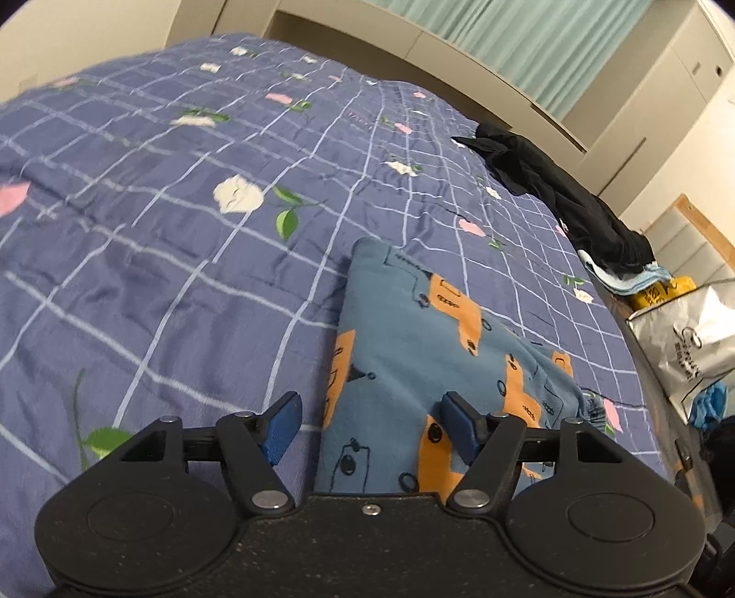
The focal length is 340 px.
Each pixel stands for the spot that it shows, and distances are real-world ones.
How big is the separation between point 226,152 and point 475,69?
163.4cm

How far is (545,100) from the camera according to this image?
1721 mm

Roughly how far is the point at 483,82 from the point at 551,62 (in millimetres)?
754

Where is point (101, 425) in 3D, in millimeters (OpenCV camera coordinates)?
(-115, 45, 107)

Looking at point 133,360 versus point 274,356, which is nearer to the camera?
point 133,360

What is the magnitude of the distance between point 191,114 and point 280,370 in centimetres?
32.1

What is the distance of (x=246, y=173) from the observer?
10.42 inches

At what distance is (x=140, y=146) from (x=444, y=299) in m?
0.288

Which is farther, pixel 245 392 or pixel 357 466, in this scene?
pixel 245 392

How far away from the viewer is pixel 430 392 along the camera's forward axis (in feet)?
0.527

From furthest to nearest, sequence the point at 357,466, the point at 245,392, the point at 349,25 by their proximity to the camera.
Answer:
the point at 349,25 > the point at 245,392 > the point at 357,466

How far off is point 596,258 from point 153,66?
115.7 cm

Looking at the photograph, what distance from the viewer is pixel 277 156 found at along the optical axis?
31.2cm

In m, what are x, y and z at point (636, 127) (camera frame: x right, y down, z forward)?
(1.571, -1.135, 1.351)

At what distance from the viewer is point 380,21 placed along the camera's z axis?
1.172 meters

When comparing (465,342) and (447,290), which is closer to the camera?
(465,342)

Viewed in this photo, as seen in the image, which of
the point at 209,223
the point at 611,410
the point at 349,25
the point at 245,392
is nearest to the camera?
the point at 245,392

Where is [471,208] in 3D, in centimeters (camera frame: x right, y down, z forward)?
(13.8, -15.3, 45.2)

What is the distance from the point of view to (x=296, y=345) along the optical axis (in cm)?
18.6

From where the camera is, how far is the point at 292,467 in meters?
0.140

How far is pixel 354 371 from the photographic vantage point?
0.516 ft

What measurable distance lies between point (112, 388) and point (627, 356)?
1.892 ft

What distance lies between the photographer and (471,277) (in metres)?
0.310
